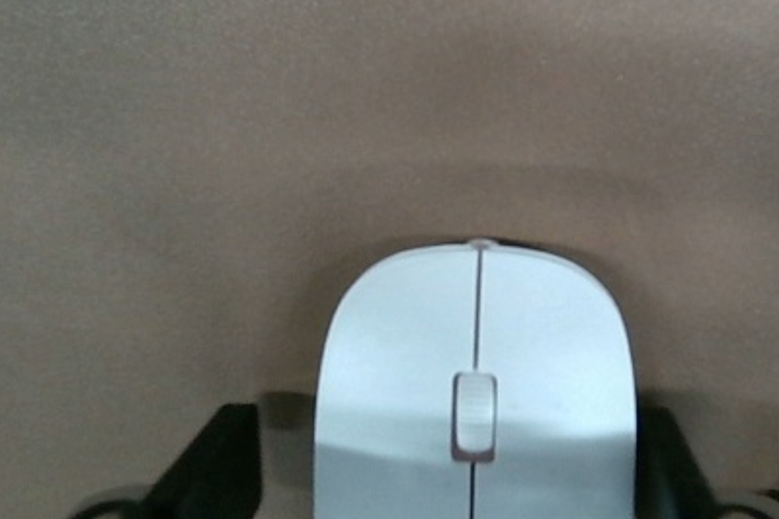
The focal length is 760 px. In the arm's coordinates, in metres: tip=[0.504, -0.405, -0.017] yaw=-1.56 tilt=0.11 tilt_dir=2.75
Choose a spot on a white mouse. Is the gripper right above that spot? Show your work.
White mouse: at (475, 439)
Spot straight below the gripper: (446, 468)
Error right in the picture ≈ 0.009 m
Error up in the picture ≈ 0.024 m
Picture right, in the arm's axes = (cos(yaw), sin(yaw)) = (cos(-1.56), sin(-1.56)) = (0.011, -1.000)
Picture up, in the arm's axes = (-sin(yaw), cos(yaw)) = (1.000, 0.011)
Move = error right * picture right + error up * picture up = 0.009 * (0.011, -1.000) + 0.024 * (1.000, 0.011) = (0.024, -0.009) m
Target = tip + move = (0.504, -0.405) + (0.024, -0.009) = (0.528, -0.414) m
Length of the move = sqrt(0.024^2 + (-0.009)^2) = 0.026 m
Lined up (within 0.02 m)? 0.026 >= 0.02, so no
